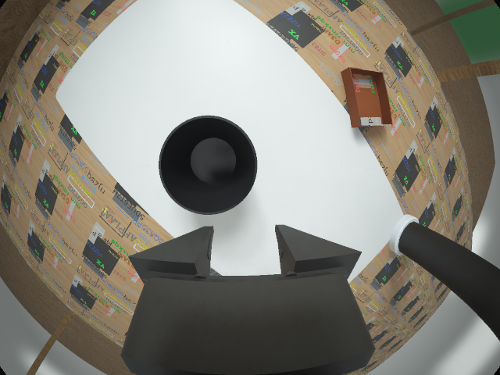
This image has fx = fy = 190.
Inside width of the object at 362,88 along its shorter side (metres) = 0.07
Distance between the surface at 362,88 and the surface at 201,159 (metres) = 0.28
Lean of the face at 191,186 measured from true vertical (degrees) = 15
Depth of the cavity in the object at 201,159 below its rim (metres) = 0.08
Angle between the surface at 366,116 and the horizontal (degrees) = 0
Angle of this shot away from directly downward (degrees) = 13
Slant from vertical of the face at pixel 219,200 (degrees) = 7
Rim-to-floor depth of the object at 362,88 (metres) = 0.02
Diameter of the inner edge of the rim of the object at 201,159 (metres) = 0.09
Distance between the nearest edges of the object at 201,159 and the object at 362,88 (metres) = 0.17
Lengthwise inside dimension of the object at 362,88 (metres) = 0.09
